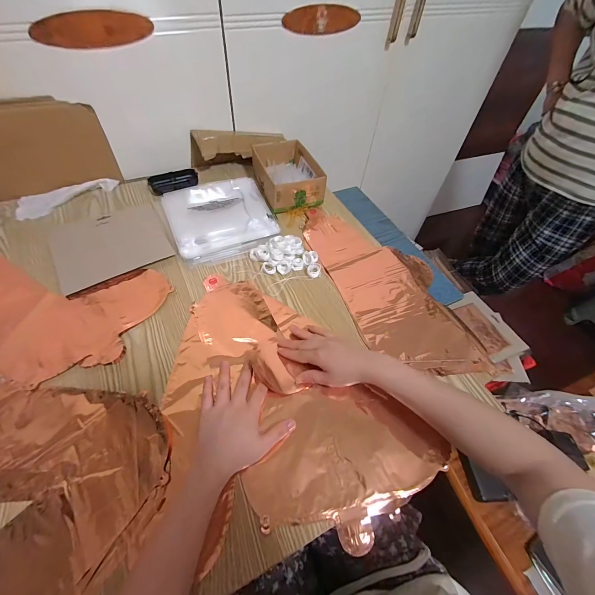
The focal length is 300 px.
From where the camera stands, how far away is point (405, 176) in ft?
4.672

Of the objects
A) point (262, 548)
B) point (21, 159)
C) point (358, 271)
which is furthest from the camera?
point (21, 159)

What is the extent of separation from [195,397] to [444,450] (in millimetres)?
347

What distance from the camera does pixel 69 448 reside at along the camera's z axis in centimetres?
37.5

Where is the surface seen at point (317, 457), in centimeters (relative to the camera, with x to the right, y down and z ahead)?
(2.7, 20.8, 38.7)

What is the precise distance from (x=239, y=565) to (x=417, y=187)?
1.525 metres

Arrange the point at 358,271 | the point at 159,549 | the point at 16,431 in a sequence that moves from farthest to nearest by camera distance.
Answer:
the point at 358,271, the point at 16,431, the point at 159,549

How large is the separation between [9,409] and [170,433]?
0.737 ft

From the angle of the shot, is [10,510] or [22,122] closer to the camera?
[10,510]

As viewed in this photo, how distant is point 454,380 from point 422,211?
1.239 meters

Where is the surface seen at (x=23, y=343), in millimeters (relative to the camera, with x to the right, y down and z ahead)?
(-426, 71, 461)

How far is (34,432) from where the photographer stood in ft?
1.271

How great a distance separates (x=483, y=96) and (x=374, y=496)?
53.93 inches

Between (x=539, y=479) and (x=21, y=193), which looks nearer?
(x=539, y=479)

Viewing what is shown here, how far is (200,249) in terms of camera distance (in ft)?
1.945

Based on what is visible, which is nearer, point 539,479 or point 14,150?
point 539,479

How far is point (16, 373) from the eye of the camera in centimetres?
43.0

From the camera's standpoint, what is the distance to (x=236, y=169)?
77.0 centimetres

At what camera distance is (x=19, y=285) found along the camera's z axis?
0.524 metres

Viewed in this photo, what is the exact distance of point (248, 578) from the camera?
1.032 ft

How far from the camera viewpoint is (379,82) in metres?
0.857

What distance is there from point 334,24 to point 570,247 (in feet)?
3.122

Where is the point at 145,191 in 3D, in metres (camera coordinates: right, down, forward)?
(-0.358, -0.248, 0.697)
